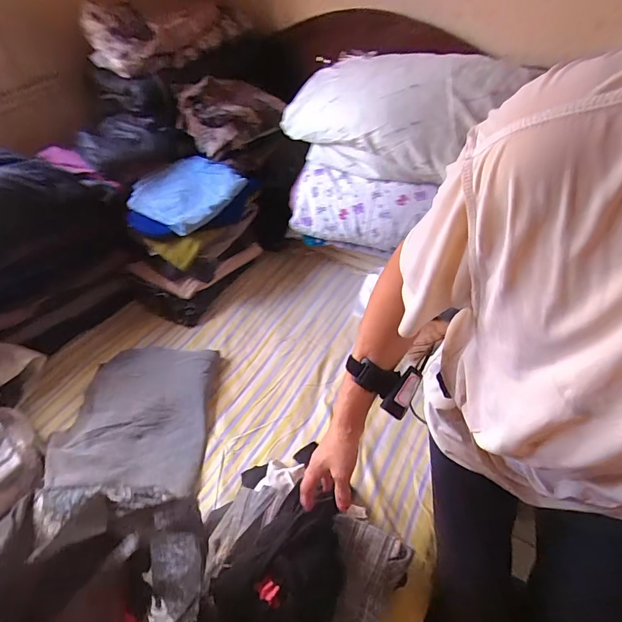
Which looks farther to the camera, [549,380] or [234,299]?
[234,299]

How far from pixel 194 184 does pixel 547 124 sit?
41.54 inches

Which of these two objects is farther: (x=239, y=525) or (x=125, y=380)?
(x=125, y=380)

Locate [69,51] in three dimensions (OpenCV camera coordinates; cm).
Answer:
(-64.1, -69.1, 104.4)

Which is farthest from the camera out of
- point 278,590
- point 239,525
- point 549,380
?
point 239,525

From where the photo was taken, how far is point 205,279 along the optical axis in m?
1.145

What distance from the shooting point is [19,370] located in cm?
97.6

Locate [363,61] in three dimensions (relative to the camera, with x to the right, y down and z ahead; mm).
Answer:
(145, -691, 1086)

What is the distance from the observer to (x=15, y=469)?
30.33 inches

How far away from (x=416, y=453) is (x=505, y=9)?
1.162 metres

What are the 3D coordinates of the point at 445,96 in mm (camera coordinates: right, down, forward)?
(323, -515, 942)

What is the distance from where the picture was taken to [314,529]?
2.000 feet

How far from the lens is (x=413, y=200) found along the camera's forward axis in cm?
101.4

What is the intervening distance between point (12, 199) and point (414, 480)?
3.758 feet

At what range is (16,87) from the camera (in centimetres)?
113.0

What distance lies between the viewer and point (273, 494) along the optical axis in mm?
722

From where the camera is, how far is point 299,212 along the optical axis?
115.8cm

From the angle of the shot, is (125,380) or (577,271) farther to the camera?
(125,380)

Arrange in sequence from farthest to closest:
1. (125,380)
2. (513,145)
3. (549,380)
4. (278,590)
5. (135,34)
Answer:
(135,34) > (125,380) > (278,590) > (549,380) > (513,145)

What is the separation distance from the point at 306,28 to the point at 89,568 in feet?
5.059

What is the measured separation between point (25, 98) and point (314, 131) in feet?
2.873

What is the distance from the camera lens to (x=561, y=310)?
245 millimetres

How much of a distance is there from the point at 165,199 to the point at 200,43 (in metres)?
0.513
